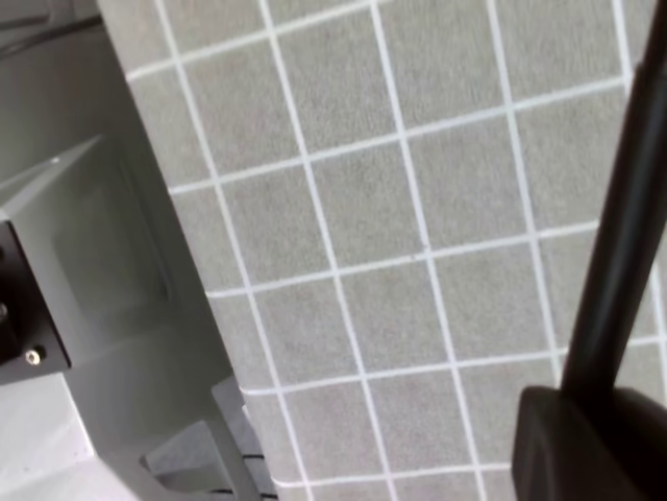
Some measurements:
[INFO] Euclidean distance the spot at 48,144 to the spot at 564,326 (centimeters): 37.9
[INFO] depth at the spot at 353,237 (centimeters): 24.9
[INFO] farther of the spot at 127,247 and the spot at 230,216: spot at 127,247
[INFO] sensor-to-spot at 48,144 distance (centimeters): 46.0
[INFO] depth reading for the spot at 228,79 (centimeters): 23.9
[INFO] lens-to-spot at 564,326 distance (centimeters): 24.1
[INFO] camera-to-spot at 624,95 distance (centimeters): 20.7
